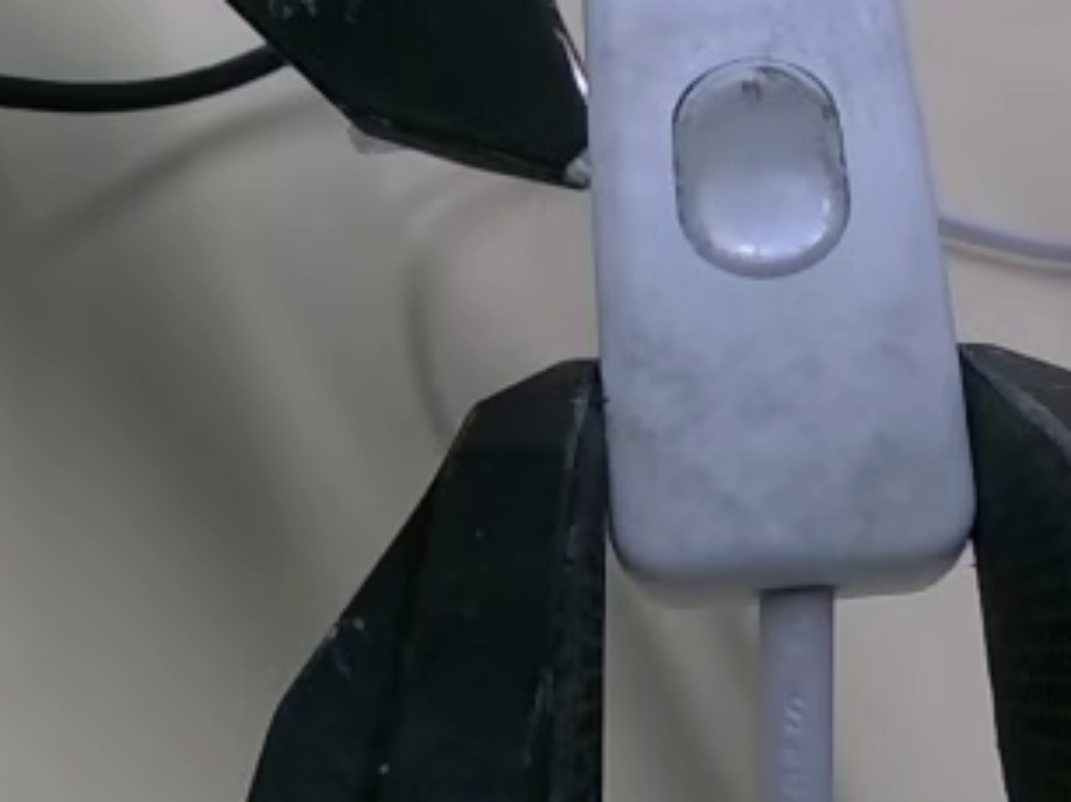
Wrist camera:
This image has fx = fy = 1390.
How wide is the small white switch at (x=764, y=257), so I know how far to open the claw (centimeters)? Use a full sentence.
The small white switch at (x=764, y=257) has a width of 1.2 cm.

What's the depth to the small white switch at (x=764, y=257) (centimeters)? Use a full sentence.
Measured from the camera, the small white switch at (x=764, y=257) is 9.6 cm away.

